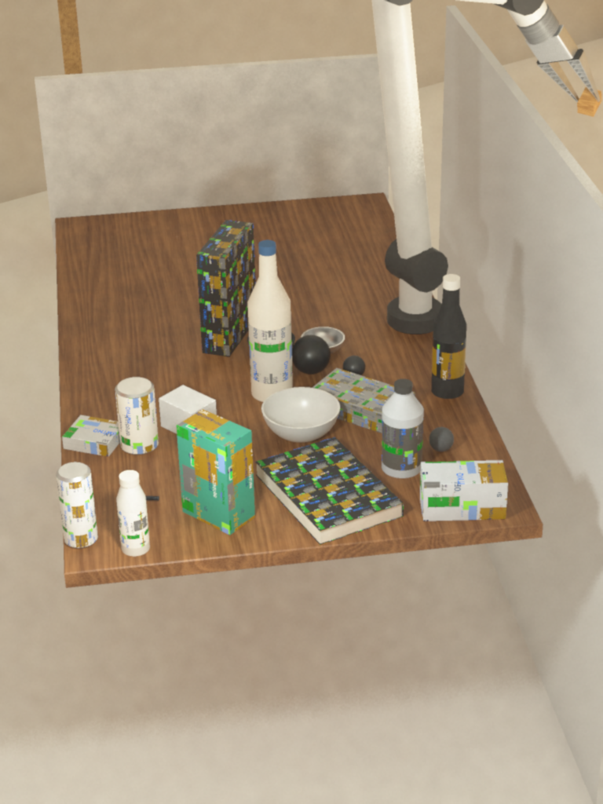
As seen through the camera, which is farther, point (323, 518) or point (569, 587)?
point (569, 587)

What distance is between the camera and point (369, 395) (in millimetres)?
2720

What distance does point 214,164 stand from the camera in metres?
3.47

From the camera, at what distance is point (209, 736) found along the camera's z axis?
298.4 centimetres

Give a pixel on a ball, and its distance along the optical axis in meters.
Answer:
(354, 365), 2.822 meters

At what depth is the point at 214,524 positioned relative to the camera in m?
2.45

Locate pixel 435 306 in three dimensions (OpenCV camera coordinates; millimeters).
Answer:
(264, -188, 3011)

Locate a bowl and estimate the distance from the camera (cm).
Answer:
(301,413), 272.6 cm

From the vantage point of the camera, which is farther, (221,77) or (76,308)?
(221,77)

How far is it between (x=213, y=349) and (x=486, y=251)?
67.1 cm

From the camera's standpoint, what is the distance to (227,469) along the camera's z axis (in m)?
2.38

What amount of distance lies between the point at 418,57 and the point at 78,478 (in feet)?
13.04

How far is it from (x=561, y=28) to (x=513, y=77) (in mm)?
3291

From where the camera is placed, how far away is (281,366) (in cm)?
274.8

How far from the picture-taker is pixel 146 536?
7.853 ft

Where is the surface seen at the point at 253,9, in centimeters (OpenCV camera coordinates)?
(-17.1, -139.3, 542.1)

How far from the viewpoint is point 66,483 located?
2.35 meters

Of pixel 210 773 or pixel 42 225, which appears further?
pixel 42 225

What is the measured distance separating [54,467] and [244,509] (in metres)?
1.45
